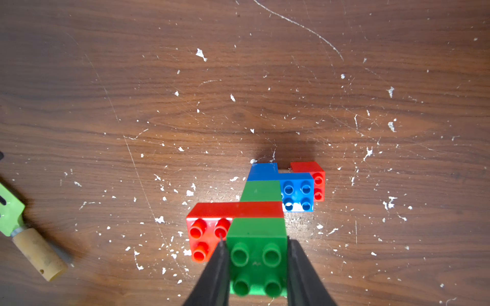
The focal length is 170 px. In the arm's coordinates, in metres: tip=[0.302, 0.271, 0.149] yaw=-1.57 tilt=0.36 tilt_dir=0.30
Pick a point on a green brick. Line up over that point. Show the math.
Green brick: at (259, 190)
Where the gripper would land: (254, 252)
Error right in the picture: about -0.001 m
Error up in the picture: about 0.018 m
Picture right, in the arm's axes = (cos(yaw), sin(yaw)) = (cos(-1.57), sin(-1.57)) = (0.001, -1.000)
Picture up, in the arm's axes = (-sin(yaw), cos(yaw)) = (1.000, 0.001)
Move = error right * picture right + error up * picture up = -0.001 * (0.001, -1.000) + 0.018 * (1.000, 0.001) = (0.018, 0.001) m
New position = tip + move = (0.302, 0.271) + (0.018, 0.001) = (0.320, 0.272) m
Distance to move = sqrt(0.018^2 + 0.001^2) = 0.018 m
Lined up already (within 0.02 m)? 0.018 < 0.02, so yes
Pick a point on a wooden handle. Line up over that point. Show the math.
Wooden handle: at (51, 260)
Where the gripper would land: (254, 252)
Error right in the picture: about -0.307 m
Error up in the picture: about -0.113 m
Picture right, in the arm's axes = (cos(yaw), sin(yaw)) = (cos(-1.57), sin(-1.57)) = (0.001, -1.000)
Picture up, in the arm's axes = (-sin(yaw), cos(yaw)) = (1.000, 0.001)
Move = error right * picture right + error up * picture up = -0.307 * (0.001, -1.000) + (-0.113) * (1.000, 0.001) = (-0.113, 0.307) m
New position = tip + move = (0.302, 0.271) + (-0.113, 0.307) = (0.189, 0.578) m
Distance to move = sqrt((-0.113)^2 + 0.307^2) = 0.327 m
Lined up already (within 0.02 m)? 0.327 >= 0.02, so no
